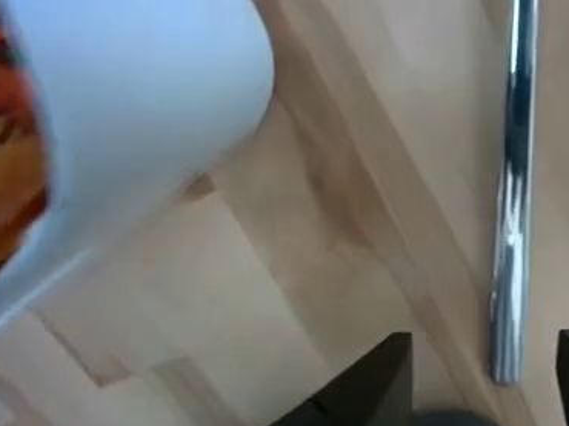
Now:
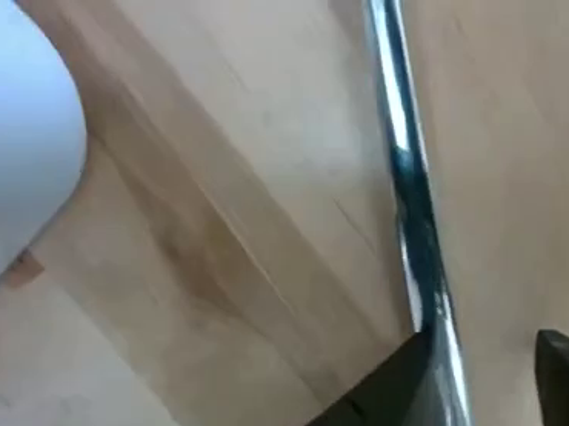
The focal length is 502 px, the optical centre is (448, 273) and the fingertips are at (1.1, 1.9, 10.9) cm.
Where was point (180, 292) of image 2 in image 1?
[319, 216]
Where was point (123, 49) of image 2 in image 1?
[314, 27]
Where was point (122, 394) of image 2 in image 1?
[260, 298]
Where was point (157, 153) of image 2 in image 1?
[324, 109]
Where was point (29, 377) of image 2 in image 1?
[189, 275]
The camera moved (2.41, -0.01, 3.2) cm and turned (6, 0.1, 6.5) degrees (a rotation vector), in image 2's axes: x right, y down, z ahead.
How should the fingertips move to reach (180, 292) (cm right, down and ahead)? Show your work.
Same point in image 1: (319, 216)
Lens distortion: small
With the camera's turn undone = (319, 216) rotated by (-6, -0.1, -6.5) degrees = (316, 284)
Parallax in x = 316 − 180 = 136 px
Pixels from centre = 316 − 448 = -132 px
Depth = (focal length × move right − pixels from centre × move ahead) / parallax = (502 × 2.41 − (-132) × 3.2) / 136 = (1209.82 − (-422.4)) / 136 = 1632.22 / 136 = 12.0 cm
Right of the camera = (x − centre x) × depth / focal length = (180 − 448) × 12.0 / 502 = -6.4 cm
Down from the camera = (y − centre y) × depth / focal length = (292 − 273) × 12.0 / 502 = 0.5 cm
From the fingertips = (right, down, depth) − fingertips = (-6.4, 0.5, 12.0) − (1.1, 1.9, 10.9) = (-7.5, -1.4, 1.1) cm
Between the fingers? no
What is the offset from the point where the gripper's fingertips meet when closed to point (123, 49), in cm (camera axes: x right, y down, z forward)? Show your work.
Same point in image 1: (314, 27)
Lens distortion: small
With the camera's turn undone = (314, 27) rotated by (-6, -0.1, -6.5) degrees = (296, 105)
Parallax in x = 296 − 123 = 173 px
Pixels from centre = 296 − 448 = -152 px
Depth = (focal length × move right − pixels from centre × move ahead) / parallax = (502 × 2.41 − (-152) × 3.2) / 173 = (1209.82 − (-486.4)) / 173 = 1696.22 / 173 = 9.8 cm
Right of the camera = (x − centre x) × depth / focal length = (123 − 448) × 9.8 / 502 = -6.3 cm
Down from the camera = (y − centre y) × depth / focal length = (49 − 273) × 9.8 / 502 = -4.4 cm
From the fingertips = (right, down, depth) − fingertips = (-6.3, -4.4, 9.8) − (1.1, 1.9, 10.9) = (-7.4, -6.3, -1.1) cm
Between the fingers? no
